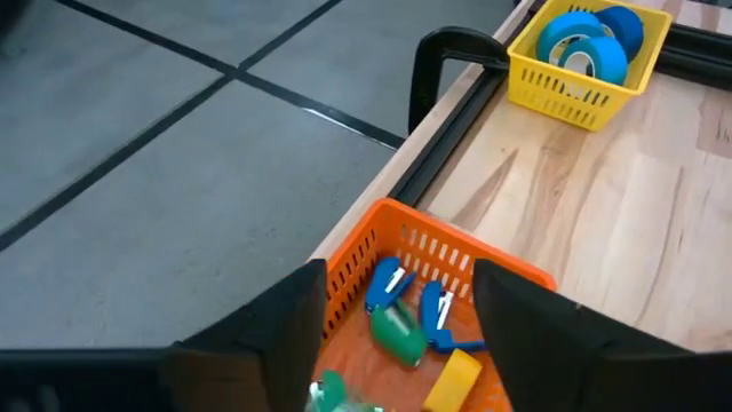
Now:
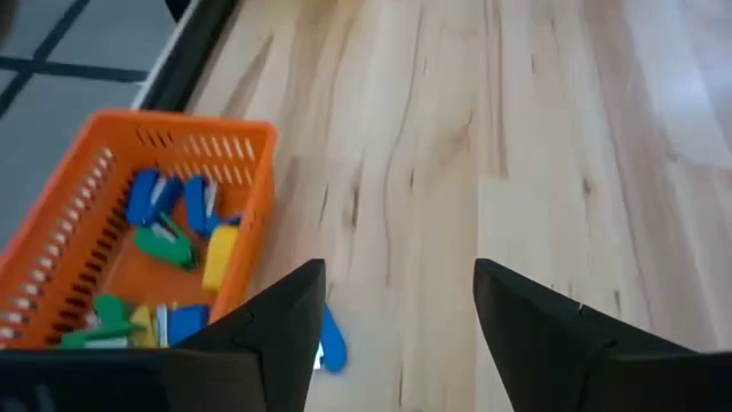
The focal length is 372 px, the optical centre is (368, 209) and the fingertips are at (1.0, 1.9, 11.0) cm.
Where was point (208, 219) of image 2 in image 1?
[440, 329]
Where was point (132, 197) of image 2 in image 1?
[373, 277]
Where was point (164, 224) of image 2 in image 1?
[399, 311]
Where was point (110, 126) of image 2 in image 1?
[385, 213]
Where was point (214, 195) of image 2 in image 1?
[448, 305]
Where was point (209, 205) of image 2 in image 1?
[443, 314]
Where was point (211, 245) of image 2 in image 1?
[446, 367]
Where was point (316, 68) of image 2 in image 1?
[557, 201]
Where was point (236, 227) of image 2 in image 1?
[476, 358]
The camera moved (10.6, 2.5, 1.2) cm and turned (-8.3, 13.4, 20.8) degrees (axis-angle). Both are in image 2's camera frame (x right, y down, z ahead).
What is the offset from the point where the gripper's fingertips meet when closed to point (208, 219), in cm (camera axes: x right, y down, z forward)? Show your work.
Same point in image 1: (440, 329)
Lens distortion: small
Corrected for the turn = (440, 329) rotated by (8.3, -13.4, -20.8) degrees = (379, 254)
Disparity in x = 379 - 208 = 171 px
Pixels from centre = 379 - 368 = 11 px
Depth = (focal length · move right - pixels from centre · move ahead) / disparity = (372 · 10.6 - 11 · 1.2) / 171 = (3943.2 - 13.2) / 171 = 3930 / 171 = 23.0 cm
Right of the camera = (x - centre x) · depth / focal length = (208 - 368) · 23.0 / 372 = -9.9 cm
Down from the camera = (y - centre y) · depth / focal length = (219 - 209) · 23.0 / 372 = 0.6 cm
Offset = (right, down, depth) - fingertips = (-9.9, 0.6, 23.0) - (1.0, 1.9, 11.0) = (-10.9, -1.3, 12.0) cm
Would closing now pinch that exact spot? no
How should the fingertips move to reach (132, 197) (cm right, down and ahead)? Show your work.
Same point in image 1: (373, 277)
Lens distortion: small
Corrected for the turn = (373, 277) rotated by (8.3, -13.4, -20.8) degrees = (302, 234)
Disparity in x = 302 - 132 = 170 px
Pixels from centre = 302 - 368 = -66 px
Depth = (focal length · move right - pixels from centre · move ahead) / disparity = (372 · 10.6 - (-66) · 1.2) / 170 = (3943.2 - (-79.2)) / 170 = 4022.4 / 170 = 23.7 cm
Right of the camera ≈ -15.3 cm
Down from the camera ≈ -0.8 cm
Offset = (right, down, depth) - fingertips = (-15.3, -0.8, 23.7) - (1.0, 1.9, 11.0) = (-16.3, -2.7, 12.7) cm
Would closing now pinch that exact spot? no
